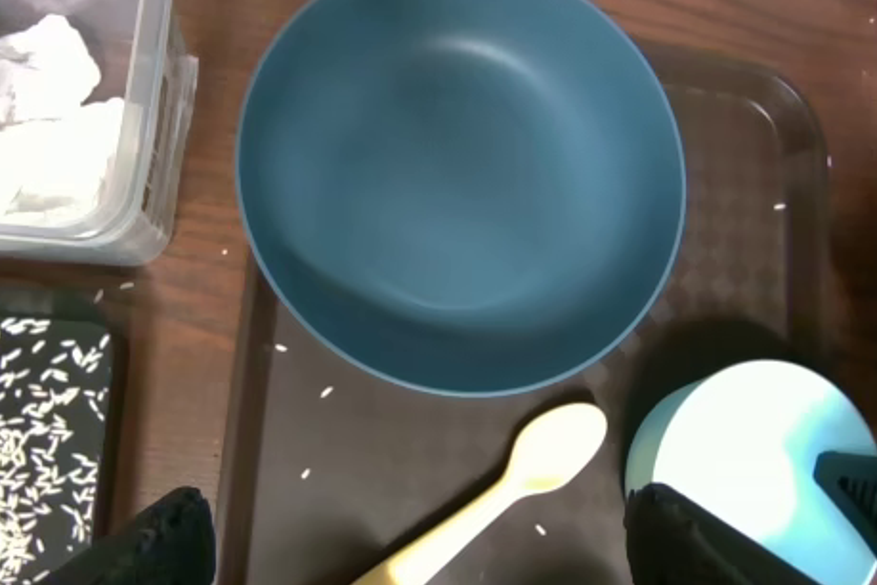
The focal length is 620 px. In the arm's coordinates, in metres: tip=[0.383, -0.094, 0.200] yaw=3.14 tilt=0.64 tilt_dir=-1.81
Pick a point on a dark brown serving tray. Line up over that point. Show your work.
Dark brown serving tray: at (400, 450)
Where the gripper would land: (340, 437)
Offset right in the image ≈ 0.029 m
Offset up in the image ≈ -0.007 m
Image right, in the arm's axes = (cos(yaw), sin(yaw)) = (cos(3.14), sin(3.14)) = (-1.000, 0.002)
Image up, in the arm's axes = (-sin(yaw), cos(yaw)) = (-0.002, -1.000)
Move = offset right * image right + offset up * image up = 0.029 * (-1.000, 0.002) + (-0.007) * (-0.002, -1.000) = (-0.029, 0.007) m
Goal = tip + move = (0.383, -0.094) + (-0.029, 0.007) = (0.354, -0.087) m
Distance to move = sqrt((-0.029)^2 + 0.007^2) = 0.030 m
Already lined up (within 0.02 m)? 0.030 >= 0.02, so no
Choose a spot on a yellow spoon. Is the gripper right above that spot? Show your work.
Yellow spoon: at (560, 438)
Where the gripper would land: (340, 437)
Offset right in the image ≈ 0.107 m
Offset up in the image ≈ -0.001 m
Image right, in the arm's axes = (cos(yaw), sin(yaw)) = (cos(3.14), sin(3.14)) = (-1.000, 0.002)
Image up, in the arm's axes = (-sin(yaw), cos(yaw)) = (-0.002, -1.000)
Move = offset right * image right + offset up * image up = 0.107 * (-1.000, 0.002) + (-0.001) * (-0.002, -1.000) = (-0.107, 0.001) m
Goal = tip + move = (0.383, -0.094) + (-0.107, 0.001) = (0.276, -0.093) m
Distance to move = sqrt((-0.107)^2 + 0.001^2) = 0.107 m
Lined up (within 0.02 m)? 0.107 >= 0.02, so no
